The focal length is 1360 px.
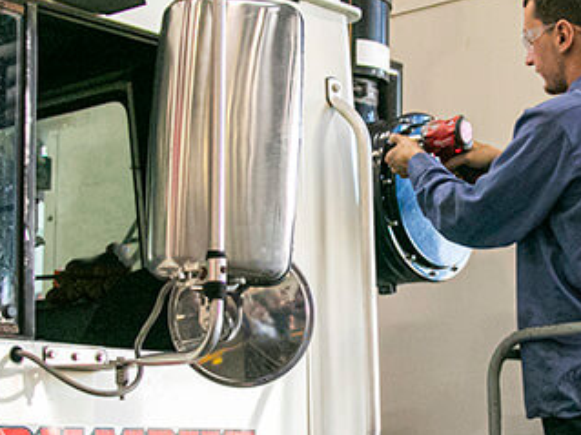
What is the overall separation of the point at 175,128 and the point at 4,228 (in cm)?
35

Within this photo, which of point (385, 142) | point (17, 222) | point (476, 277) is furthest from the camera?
point (476, 277)

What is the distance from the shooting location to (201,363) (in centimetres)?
225

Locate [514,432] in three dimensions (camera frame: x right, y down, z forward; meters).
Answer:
(0.54, 0.51, 3.22)

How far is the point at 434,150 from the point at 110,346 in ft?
2.80

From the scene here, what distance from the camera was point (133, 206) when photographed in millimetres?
2368

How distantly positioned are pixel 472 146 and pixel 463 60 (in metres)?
0.76

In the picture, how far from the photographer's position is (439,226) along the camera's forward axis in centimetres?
264

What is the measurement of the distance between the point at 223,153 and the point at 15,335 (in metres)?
0.45

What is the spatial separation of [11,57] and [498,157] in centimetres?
102

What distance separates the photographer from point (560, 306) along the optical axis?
2.62 metres

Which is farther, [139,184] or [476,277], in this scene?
[476,277]

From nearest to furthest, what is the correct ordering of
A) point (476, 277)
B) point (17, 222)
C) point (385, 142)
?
point (17, 222) < point (385, 142) < point (476, 277)

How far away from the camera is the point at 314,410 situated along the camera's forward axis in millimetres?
2407

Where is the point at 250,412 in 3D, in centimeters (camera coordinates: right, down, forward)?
(-7, 33, 231)

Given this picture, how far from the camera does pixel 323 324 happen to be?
97.1 inches

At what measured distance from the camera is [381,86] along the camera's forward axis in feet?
9.67

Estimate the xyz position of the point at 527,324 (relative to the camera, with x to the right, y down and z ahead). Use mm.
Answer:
(470, 213, 2674)

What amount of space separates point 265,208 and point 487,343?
147 centimetres

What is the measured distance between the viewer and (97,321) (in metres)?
2.23

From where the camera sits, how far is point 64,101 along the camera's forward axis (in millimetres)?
2339

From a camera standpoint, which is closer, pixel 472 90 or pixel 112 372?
pixel 112 372
